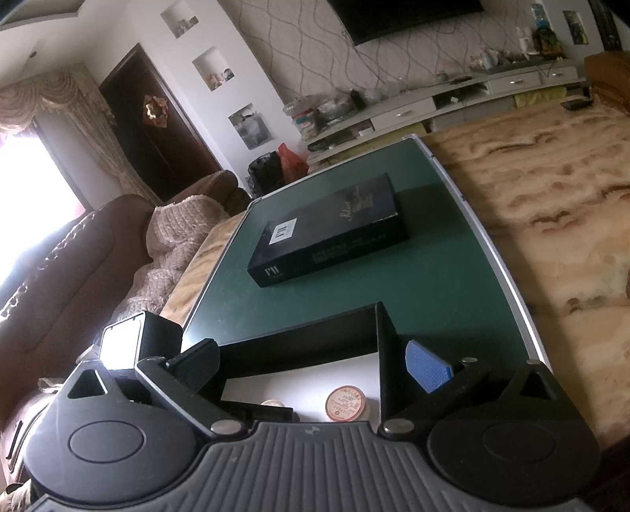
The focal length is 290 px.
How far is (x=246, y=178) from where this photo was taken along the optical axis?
2392 millimetres

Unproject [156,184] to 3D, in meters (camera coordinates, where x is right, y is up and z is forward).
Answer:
(-1.535, 0.708, 2.522)

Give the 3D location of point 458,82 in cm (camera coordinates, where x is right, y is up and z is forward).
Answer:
(94.6, 115.8, 154.2)

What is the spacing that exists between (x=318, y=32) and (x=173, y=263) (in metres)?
1.840

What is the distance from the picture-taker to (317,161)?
2.035 metres

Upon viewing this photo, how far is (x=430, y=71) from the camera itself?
1757mm

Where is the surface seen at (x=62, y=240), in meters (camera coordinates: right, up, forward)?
(-1.524, 0.119, 1.304)

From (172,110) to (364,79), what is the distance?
67.44 inches

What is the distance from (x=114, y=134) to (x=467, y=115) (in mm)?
2959

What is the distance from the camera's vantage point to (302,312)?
0.418 meters

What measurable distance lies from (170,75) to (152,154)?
2.932ft

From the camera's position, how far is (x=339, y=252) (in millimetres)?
452

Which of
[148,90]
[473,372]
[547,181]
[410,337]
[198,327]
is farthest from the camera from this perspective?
[148,90]

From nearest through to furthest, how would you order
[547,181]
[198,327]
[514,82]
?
[547,181] < [198,327] < [514,82]

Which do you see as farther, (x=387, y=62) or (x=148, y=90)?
(x=148, y=90)

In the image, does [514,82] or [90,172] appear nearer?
[514,82]

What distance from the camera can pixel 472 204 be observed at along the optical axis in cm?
43.3

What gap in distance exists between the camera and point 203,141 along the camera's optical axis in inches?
91.20

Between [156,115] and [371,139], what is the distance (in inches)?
79.06

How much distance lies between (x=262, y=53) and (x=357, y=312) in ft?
7.419

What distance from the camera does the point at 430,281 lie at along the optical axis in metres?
0.345

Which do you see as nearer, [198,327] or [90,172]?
[198,327]

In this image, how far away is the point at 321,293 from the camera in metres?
0.432
